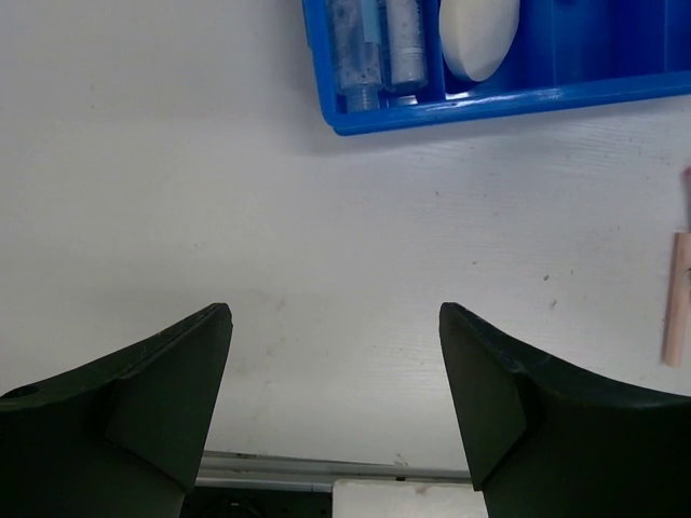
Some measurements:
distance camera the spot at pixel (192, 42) approx. 36.3 centimeters
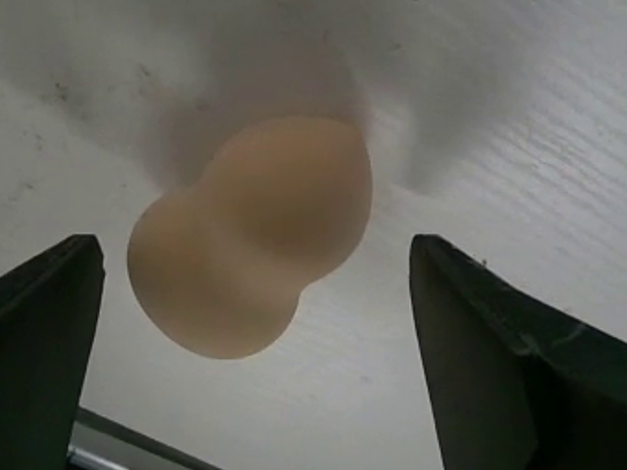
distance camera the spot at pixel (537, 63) approx. 13.5 centimeters
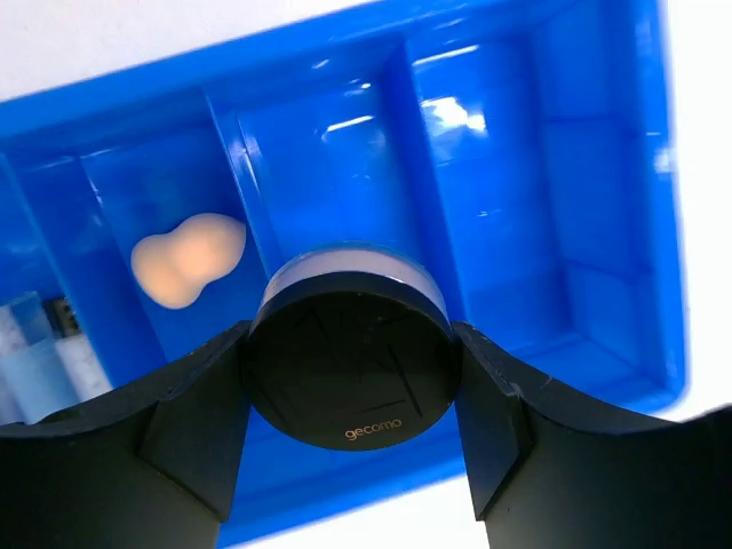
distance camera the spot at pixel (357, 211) approx. 24.7 centimeters
